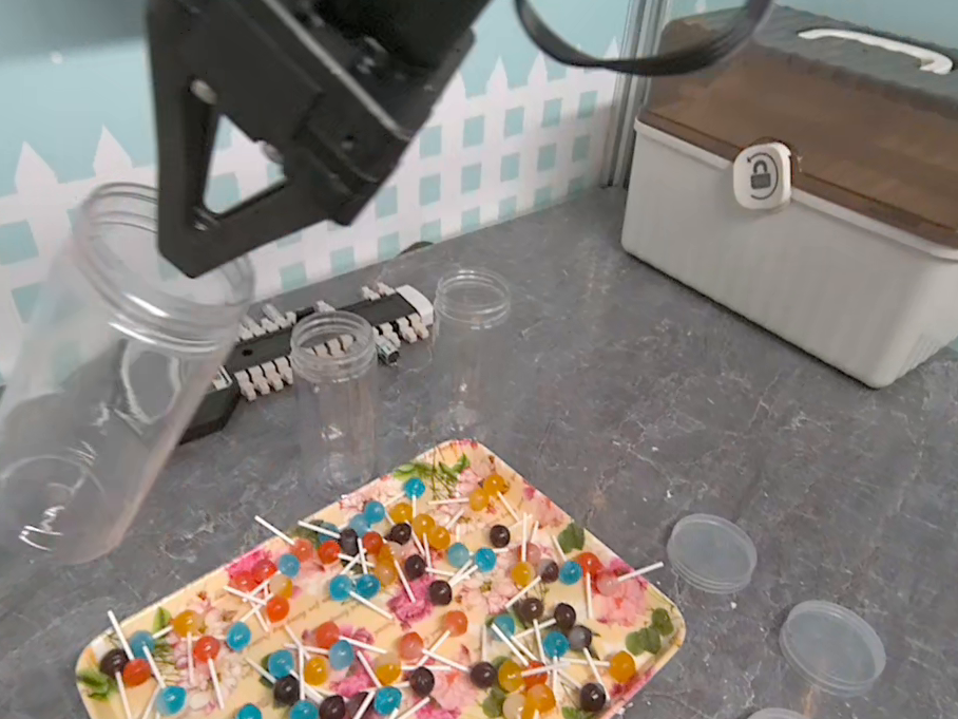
To wedge a folded napkin into the gap between the candies and the jar, which side of the candies should it go against, from the camera's view: left or right?
A: right
B: left
B
Pushing the jar over toward the candies: right or left, camera view?
A: right
B: left
A
If a ripple spread out evenly in all directions from the camera, which object would it pass first, the jar or the candies?
A: the jar
B: the candies
A
